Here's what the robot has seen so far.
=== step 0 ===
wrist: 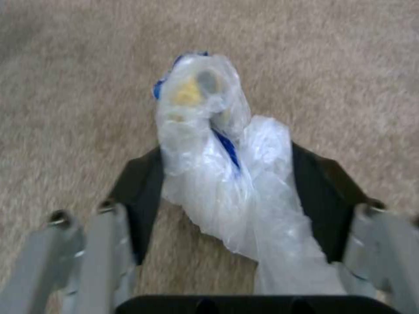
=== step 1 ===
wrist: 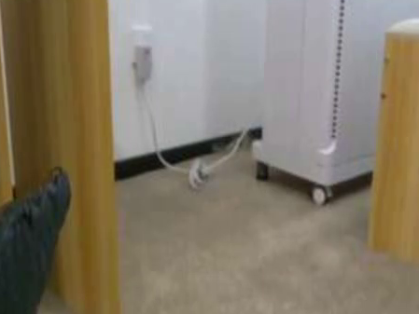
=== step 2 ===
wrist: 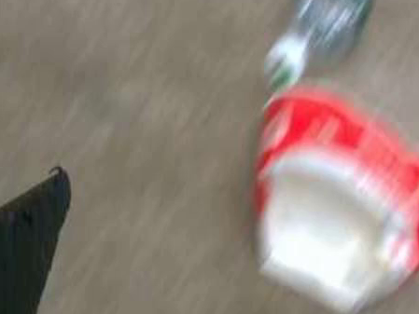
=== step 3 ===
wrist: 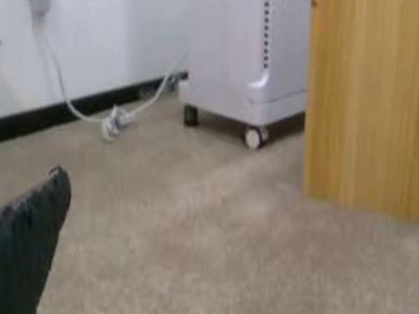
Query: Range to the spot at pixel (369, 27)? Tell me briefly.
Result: Maybe 30.5 in.
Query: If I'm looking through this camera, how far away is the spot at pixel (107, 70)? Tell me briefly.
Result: I'd say 58.7 in.
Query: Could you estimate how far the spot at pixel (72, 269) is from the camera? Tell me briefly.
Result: Estimated at 27.9 in.
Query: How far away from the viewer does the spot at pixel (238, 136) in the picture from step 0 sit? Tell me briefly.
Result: Its depth is about 5.5 in.
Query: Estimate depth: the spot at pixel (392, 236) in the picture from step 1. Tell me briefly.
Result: That's 41.6 in.
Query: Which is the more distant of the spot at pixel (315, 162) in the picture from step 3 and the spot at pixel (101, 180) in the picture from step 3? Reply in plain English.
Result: Farther: the spot at pixel (101, 180) in the picture from step 3
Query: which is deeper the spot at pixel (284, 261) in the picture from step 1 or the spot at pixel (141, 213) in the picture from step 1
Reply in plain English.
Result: Looks like the spot at pixel (141, 213) in the picture from step 1.
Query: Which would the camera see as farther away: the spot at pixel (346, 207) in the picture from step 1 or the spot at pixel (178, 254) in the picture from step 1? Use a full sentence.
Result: My answer is the spot at pixel (346, 207) in the picture from step 1.
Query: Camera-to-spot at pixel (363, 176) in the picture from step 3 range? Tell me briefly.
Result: About 32.7 in.
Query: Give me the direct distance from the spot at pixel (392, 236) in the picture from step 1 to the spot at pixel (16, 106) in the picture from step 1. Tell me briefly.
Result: Best guess: 33.8 in.
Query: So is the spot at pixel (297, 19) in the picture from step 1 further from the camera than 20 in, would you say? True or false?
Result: True
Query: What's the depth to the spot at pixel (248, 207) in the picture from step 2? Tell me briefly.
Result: The depth is 12.7 in.
